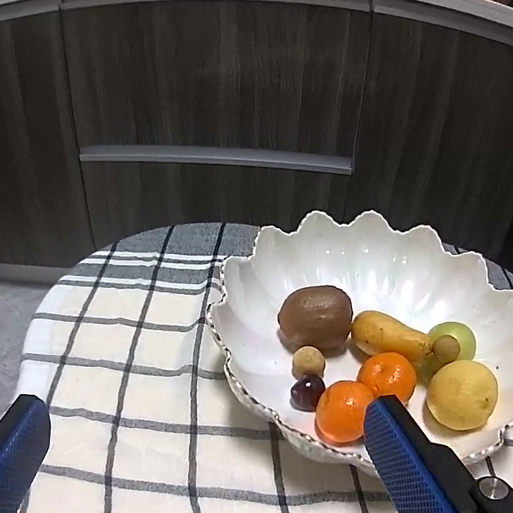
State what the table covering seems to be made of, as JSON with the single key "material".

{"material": "fabric"}

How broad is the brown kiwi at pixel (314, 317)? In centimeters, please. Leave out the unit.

6.3

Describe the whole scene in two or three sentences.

A white bowl with a scalloped rim sits on a round-edged table covered by a white and grey checked cloth, holding an assortment of brown, yellow, orange, green and dark purple fruit. Dark wood-grain cabinets with a pale horizontal strip stand behind the table. Parts of a black and blue gripper show at the lower edges of the view.

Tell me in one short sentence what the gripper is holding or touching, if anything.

The gripper isn't holding anything.

